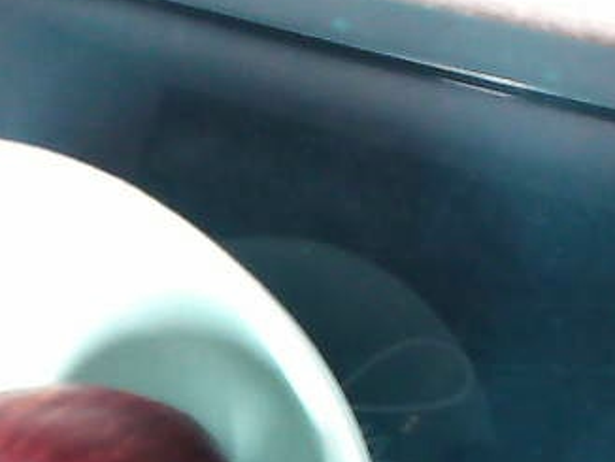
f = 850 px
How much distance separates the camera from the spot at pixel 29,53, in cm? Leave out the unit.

18

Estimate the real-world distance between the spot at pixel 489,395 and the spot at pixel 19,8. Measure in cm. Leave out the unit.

12

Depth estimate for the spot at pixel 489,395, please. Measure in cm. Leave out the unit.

14

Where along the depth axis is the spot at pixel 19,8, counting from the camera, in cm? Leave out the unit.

18

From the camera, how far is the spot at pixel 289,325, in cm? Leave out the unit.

10

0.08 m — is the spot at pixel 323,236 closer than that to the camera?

No.

